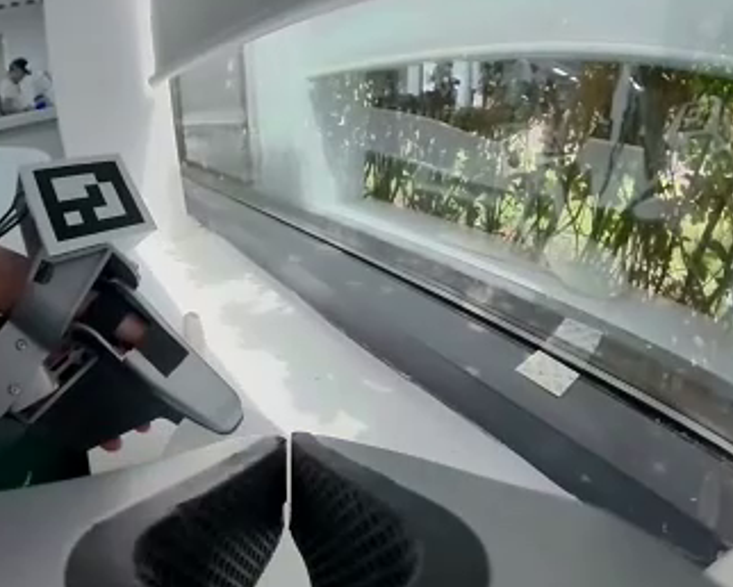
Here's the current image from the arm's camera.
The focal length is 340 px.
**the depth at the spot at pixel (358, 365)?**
around 347 mm

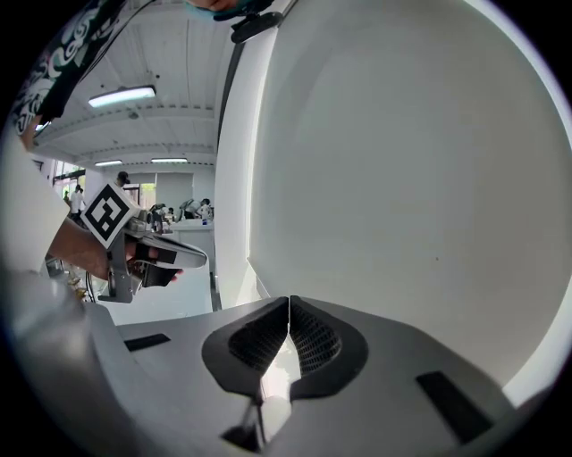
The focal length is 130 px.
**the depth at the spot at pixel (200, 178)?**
around 4250 mm

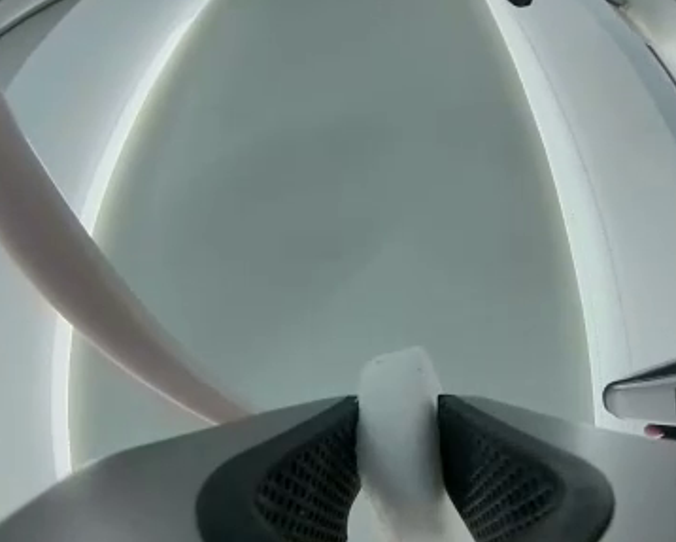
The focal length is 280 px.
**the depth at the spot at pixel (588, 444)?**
around 51 mm

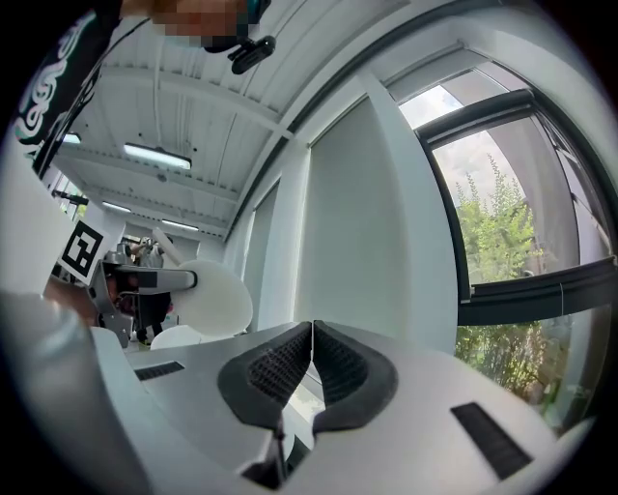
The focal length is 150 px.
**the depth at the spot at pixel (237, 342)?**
around 66 mm

